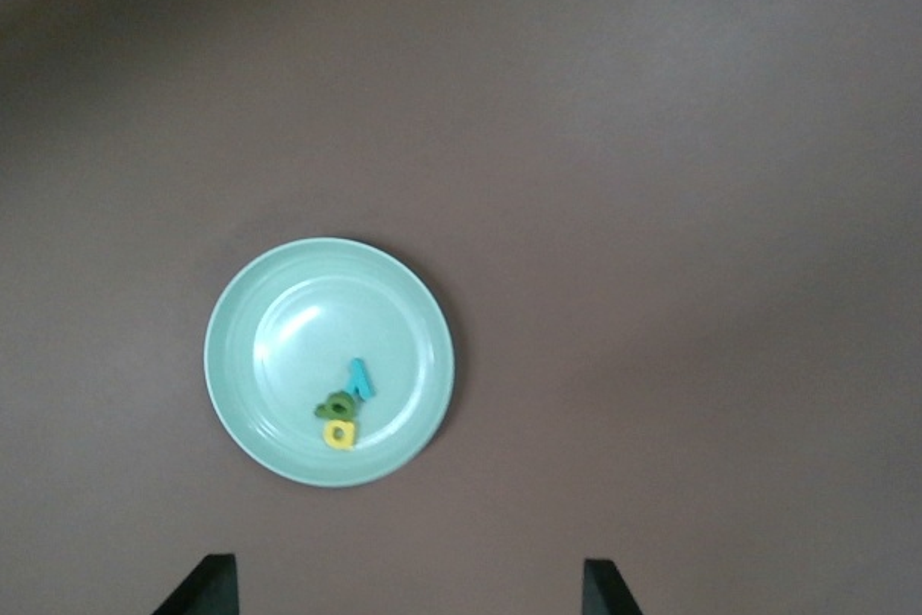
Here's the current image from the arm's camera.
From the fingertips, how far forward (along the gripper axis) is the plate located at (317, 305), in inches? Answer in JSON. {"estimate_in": 12.7}
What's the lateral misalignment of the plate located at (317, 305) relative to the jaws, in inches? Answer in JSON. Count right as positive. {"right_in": -3.8}
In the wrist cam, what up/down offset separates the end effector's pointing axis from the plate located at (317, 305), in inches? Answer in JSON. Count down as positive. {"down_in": -2.6}
